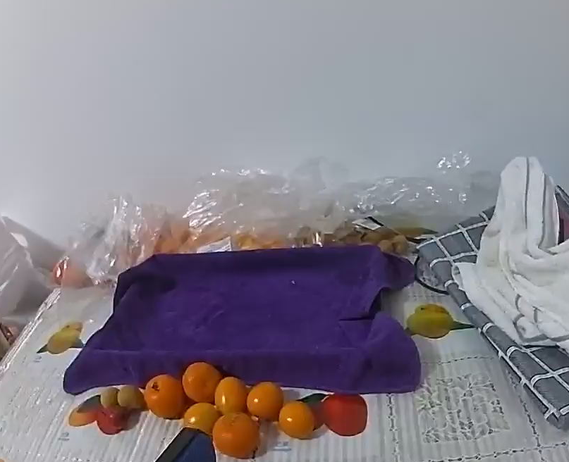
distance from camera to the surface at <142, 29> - 62 cm
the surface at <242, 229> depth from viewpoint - 64 cm
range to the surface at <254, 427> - 34 cm
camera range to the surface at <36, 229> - 82 cm
